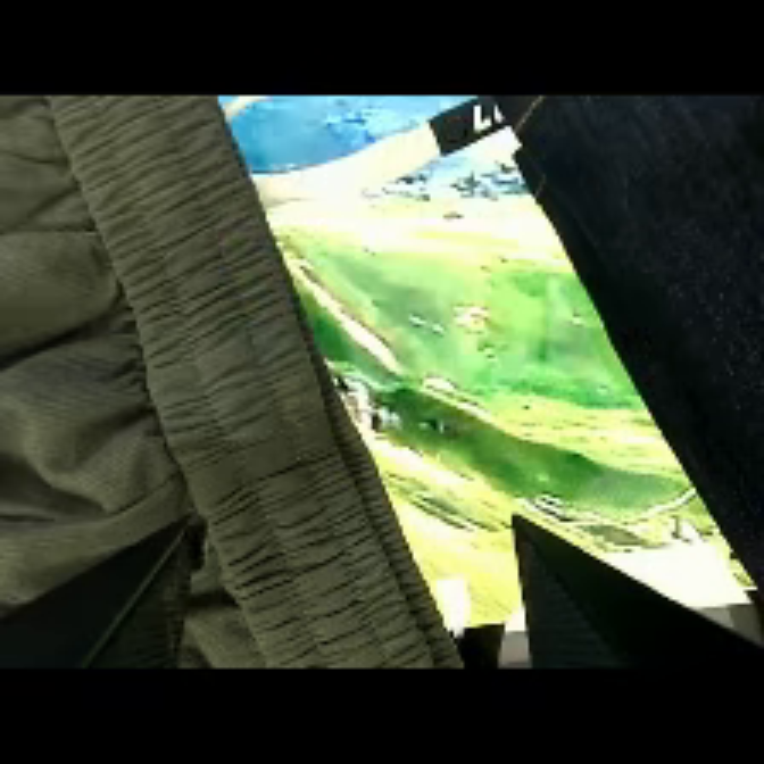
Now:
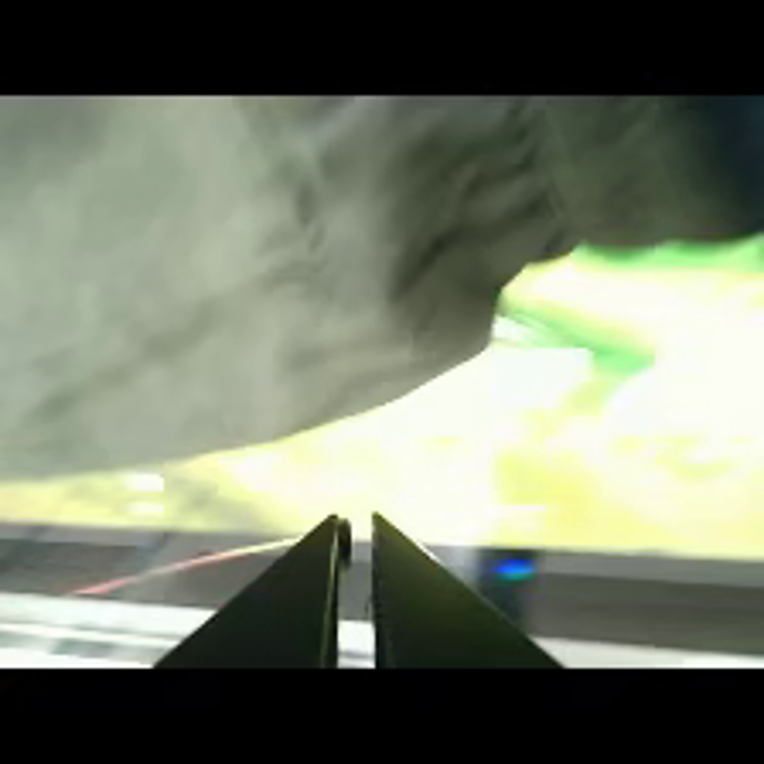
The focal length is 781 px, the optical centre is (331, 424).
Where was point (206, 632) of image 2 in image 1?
on the gripper
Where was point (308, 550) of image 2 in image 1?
on the gripper
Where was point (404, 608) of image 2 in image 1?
on the gripper
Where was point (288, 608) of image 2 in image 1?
on the gripper
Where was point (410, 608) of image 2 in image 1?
on the gripper
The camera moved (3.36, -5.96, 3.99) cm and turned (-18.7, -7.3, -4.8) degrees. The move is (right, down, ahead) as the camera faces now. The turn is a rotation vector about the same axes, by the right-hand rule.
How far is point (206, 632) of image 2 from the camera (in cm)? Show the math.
Same point in image 1: it moves with the camera, so can't triangulate
Depth ~ 13.0 cm
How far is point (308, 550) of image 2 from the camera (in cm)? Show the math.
Same point in image 1: it moves with the camera, so can't triangulate
Depth ~ 17.0 cm
